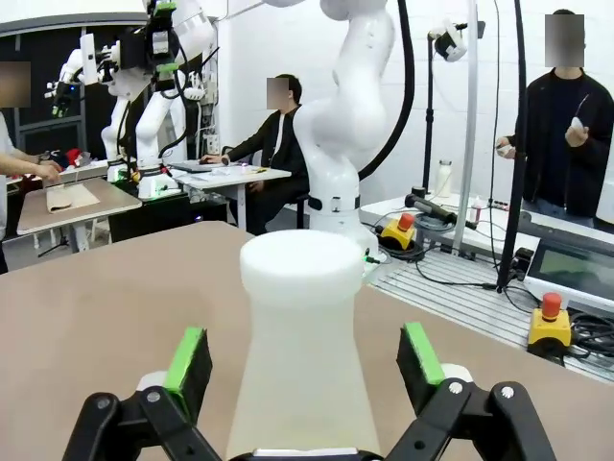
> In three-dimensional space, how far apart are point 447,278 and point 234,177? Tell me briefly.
Somewhere around 136.9 centimeters.
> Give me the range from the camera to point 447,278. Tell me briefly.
Its depth is about 79.6 centimeters.
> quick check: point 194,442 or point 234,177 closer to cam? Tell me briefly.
Pretty sure it's point 194,442.
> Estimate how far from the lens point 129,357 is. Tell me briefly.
Close to 31.3 centimeters.
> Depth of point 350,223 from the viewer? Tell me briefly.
It's about 74.9 centimeters away.
